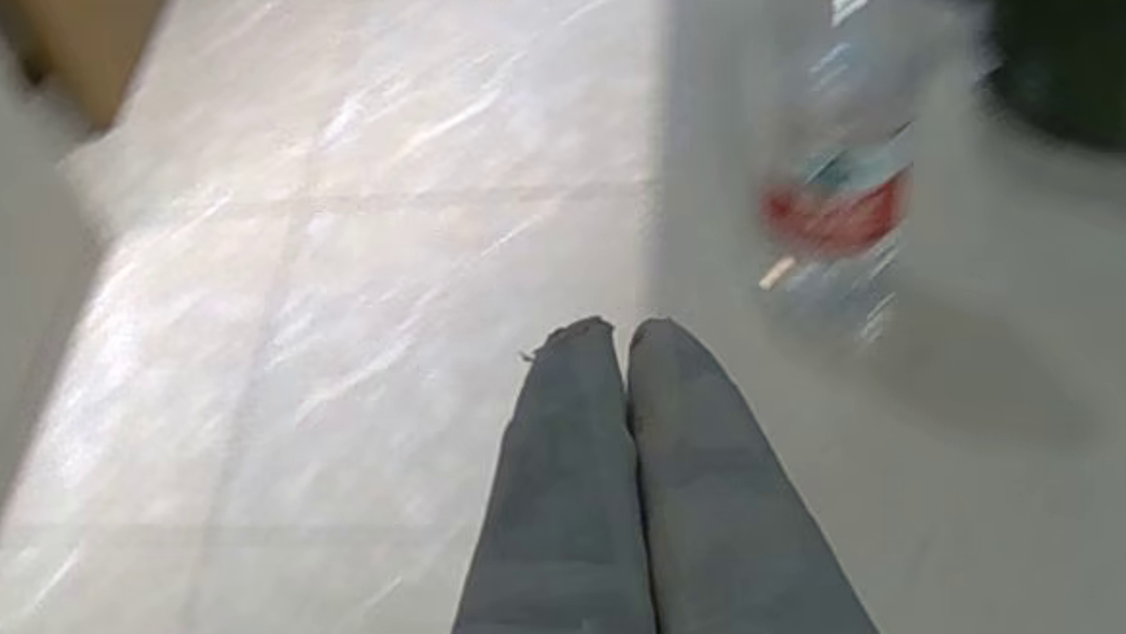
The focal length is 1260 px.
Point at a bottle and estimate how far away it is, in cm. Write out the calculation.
Pixel: (843, 26)
Edges: (757, 91), (917, 107)
Size in the image = √((917 − 757)² + (107 − 91)²) = 161 px
Actual size ≈ 6.2 cm
Distance = focal length × actual size ÷ size in the image = 1260 × 6.2 ÷ 161 = 48.5 cm
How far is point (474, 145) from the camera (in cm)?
200.3
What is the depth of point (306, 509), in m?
1.63
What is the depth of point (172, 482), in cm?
169.6
